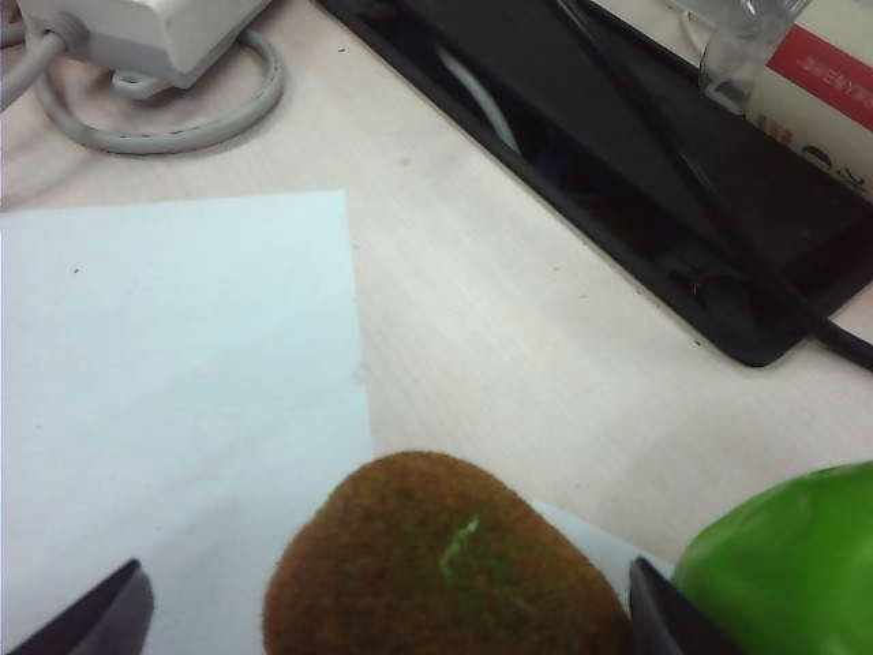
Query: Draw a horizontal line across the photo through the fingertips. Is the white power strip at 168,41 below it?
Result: No.
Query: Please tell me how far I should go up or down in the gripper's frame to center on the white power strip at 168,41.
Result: Go 5 cm up.
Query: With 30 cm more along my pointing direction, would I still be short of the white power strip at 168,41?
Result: no
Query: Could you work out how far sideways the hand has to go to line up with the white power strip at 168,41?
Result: 9 cm left, roughly.
